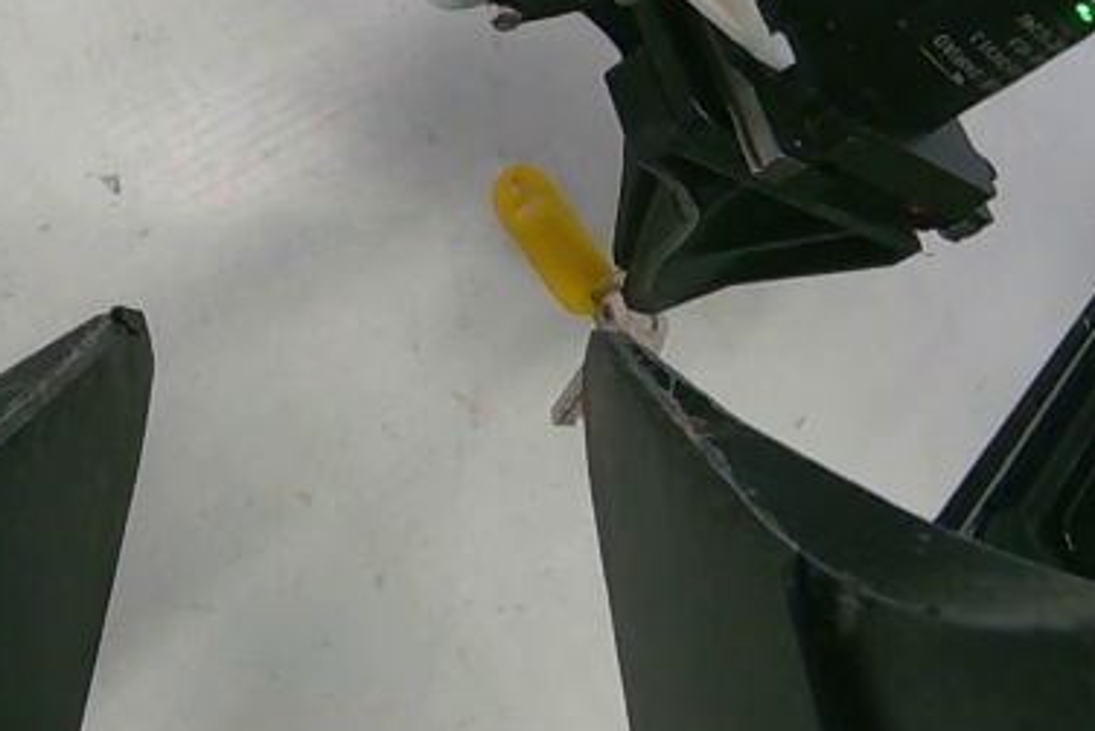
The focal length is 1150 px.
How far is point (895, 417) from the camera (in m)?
0.38
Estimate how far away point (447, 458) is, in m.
0.29
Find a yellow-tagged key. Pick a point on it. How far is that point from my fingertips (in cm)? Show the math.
Where the fingertips would meet: pixel (360, 348), depth ~ 14.9 cm
Yellow-tagged key: pixel (537, 216), depth ~ 33.1 cm
Ahead = object depth - fingertip depth = 33.1 - 14.9 = 18.2 cm
Right of the fingertips ~ 4.5 cm
Down from the fingertips ~ -1.7 cm
Total distance = sqrt(ahead**2 + right**2 + down**2) = sqrt(18.2**2 + 4.5**2 + (-1.7)**2) = 18.8 cm
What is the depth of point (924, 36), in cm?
21.5
